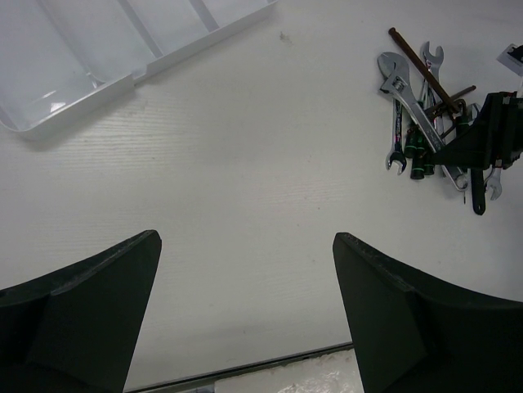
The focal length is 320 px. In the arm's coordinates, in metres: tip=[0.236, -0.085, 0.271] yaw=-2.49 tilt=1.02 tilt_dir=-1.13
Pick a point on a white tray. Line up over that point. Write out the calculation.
White tray: pixel (73, 55)
Spot straight below the gripper: (185, 234)
Offset right in the picture ≈ -0.134 m
Offset up in the picture ≈ 0.202 m
Picture right, in the arm's axes = (cos(yaw), sin(yaw)) = (cos(-2.49), sin(-2.49)) = (-0.795, -0.606)
Picture up, in the arm's axes = (-sin(yaw), cos(yaw)) = (0.606, -0.795)
Move = offset right · picture right + offset up · picture up = -0.134 · (-0.795, -0.606) + 0.202 · (0.606, -0.795) = (0.229, -0.079) m
New position = tip + move = (0.236, -0.085) + (0.229, -0.079) = (0.465, -0.164) m
Length of the move = √(0.229² + (-0.079)²) = 0.242 m
Already lined up (within 0.02 m)? 0.242 ≥ 0.02, so no
